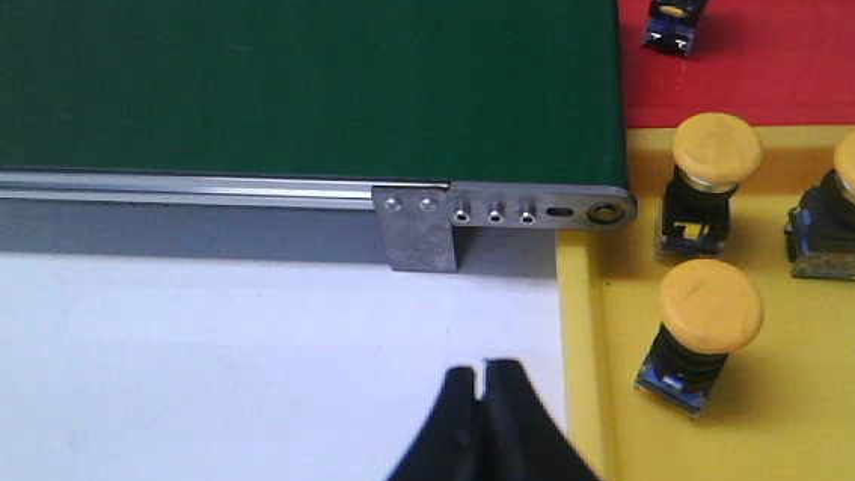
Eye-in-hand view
(1) Look at the yellow cap at (712, 308). Is the red tray at (833, 24) farther from the camera than that, or closer?
Solution: farther
(2) The yellow tray at (816, 478) is the goal: which vertical direction on screen gets the red tray at (833, 24) there?
Solution: down
(3) The yellow cap at (712, 308) wider than 2cm? Reply YES or NO.
Solution: YES
(4) In the image, to move the yellow cap at (712, 308) to the yellow tray at (816, 478), is the direction down or up?
Solution: down
(5) i need to know: does the yellow tray at (816, 478) go farther from the camera or closer to the camera when it's moved to the red tray at (833, 24)?
Solution: farther
